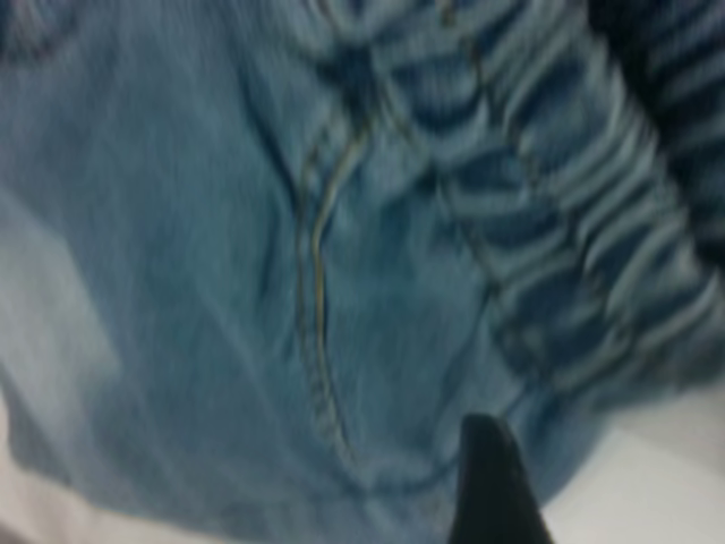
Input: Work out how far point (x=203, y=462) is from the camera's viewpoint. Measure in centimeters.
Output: Around 27.1 cm.
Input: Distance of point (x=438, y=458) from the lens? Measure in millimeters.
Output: About 164 mm.
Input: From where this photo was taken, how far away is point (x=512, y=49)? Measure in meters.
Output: The camera is 0.109 m from point (x=512, y=49).
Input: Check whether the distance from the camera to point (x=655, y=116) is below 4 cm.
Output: No
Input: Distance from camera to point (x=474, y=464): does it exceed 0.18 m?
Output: No
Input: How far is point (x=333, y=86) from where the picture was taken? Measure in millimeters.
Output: That's 140 mm.
